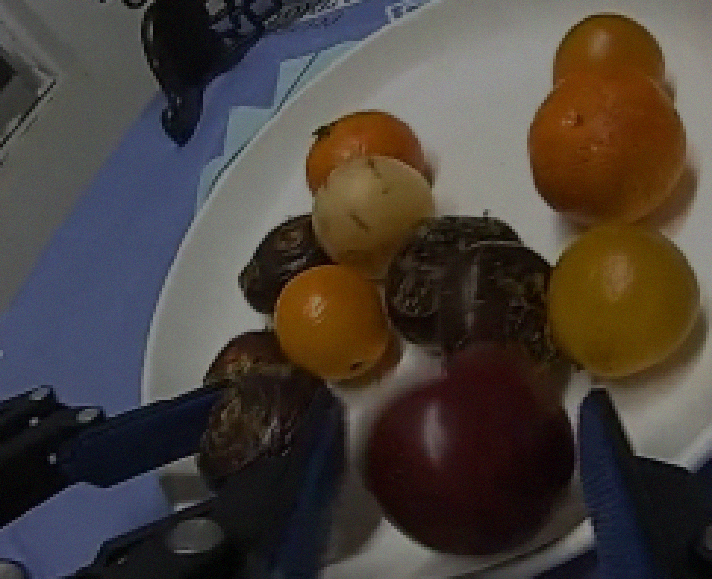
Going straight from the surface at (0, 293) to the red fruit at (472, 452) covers 1342mm.
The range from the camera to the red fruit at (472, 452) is 121mm.
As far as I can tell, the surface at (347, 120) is 254mm from the camera.
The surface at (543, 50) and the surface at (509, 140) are 47mm apart.
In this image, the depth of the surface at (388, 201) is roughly 218mm.
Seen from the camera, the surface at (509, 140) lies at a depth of 251mm.
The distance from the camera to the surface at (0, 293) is 1242mm.
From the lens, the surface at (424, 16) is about 296mm away.
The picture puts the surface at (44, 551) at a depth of 295mm.
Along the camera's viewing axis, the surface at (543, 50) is 262mm out.
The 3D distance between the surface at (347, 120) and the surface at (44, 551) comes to 249mm.
